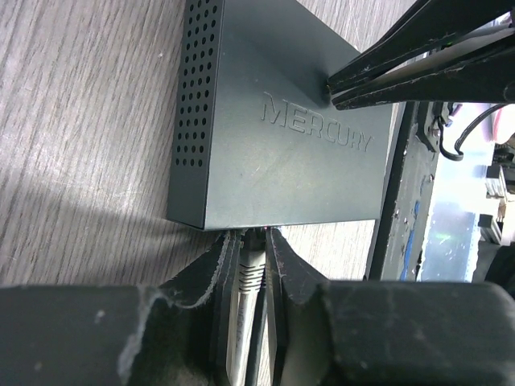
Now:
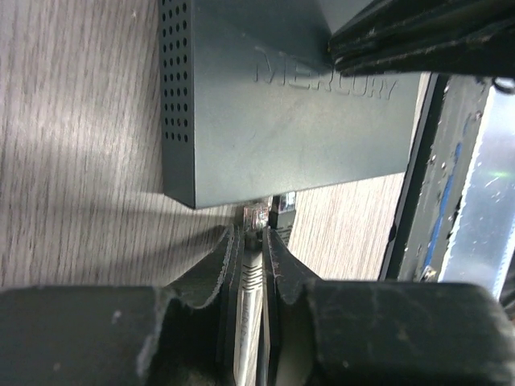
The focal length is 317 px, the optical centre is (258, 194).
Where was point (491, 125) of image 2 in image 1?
[441, 188]
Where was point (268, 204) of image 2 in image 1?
hidden
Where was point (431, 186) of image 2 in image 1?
[396, 238]
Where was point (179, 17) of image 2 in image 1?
[203, 59]
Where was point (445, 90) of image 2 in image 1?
[404, 153]
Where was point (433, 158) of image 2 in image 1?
[397, 212]
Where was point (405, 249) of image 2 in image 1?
hidden
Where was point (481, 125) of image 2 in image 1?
[434, 187]
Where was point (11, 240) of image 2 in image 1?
[15, 250]
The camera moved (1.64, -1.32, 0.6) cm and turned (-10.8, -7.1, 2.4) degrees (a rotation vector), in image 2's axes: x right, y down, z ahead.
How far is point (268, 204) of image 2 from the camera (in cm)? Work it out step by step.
Same point in image 1: hidden, so can't triangulate
Depth ≈ 14.8 cm
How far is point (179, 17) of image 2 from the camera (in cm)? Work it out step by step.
Same point in image 1: (203, 59)
Lens distortion: small
With the camera's turn undone = (203, 59) rotated by (10.8, 7.1, -2.4) degrees = (232, -14)
Disparity in x = 232 - 179 = 53 px
Pixels from centre = 232 - 258 = -26 px
Depth = (focal length * move right - pixels from centre * move ahead) / disparity = (317 * 1.64 - (-26) * 0.6) / 53 = (519.88 - (-15.6)) / 53 = 535.48 / 53 = 10.1 cm
